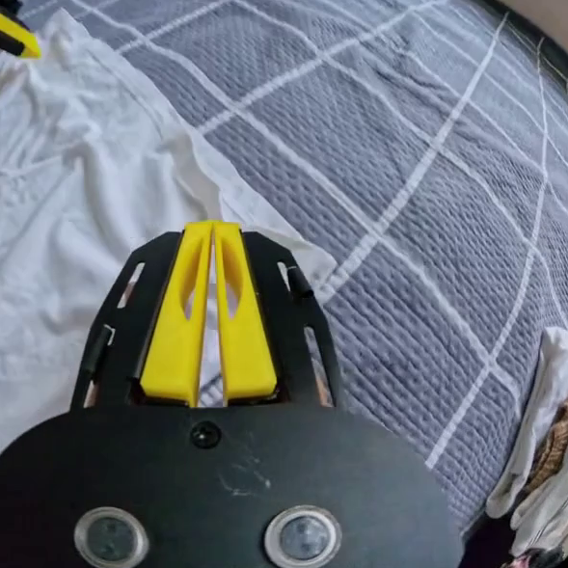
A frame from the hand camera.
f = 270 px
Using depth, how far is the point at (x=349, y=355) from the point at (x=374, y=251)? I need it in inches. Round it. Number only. 4
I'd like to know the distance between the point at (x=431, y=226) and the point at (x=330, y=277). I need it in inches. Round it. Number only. 5
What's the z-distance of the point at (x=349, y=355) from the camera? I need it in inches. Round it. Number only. 9
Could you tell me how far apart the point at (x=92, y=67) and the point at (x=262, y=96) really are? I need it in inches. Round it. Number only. 9
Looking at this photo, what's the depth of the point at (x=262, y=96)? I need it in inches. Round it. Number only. 10
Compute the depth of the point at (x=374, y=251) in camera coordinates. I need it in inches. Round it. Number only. 10
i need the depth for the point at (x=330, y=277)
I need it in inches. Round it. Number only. 9
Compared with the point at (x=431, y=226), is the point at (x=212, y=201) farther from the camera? No
